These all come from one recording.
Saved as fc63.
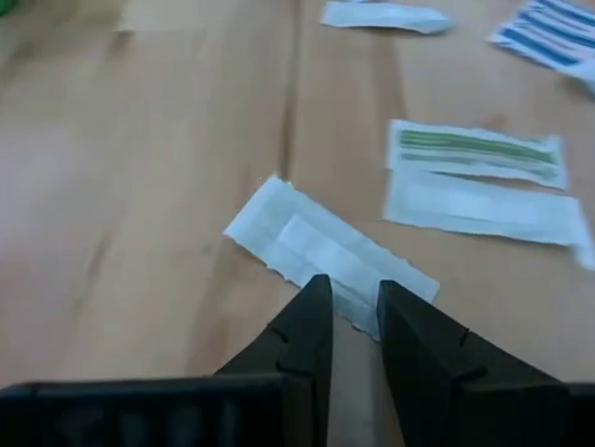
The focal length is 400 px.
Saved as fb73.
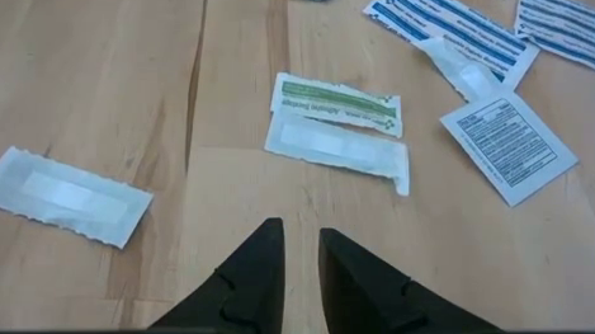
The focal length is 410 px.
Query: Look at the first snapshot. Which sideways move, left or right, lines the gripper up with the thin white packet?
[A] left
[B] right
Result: B
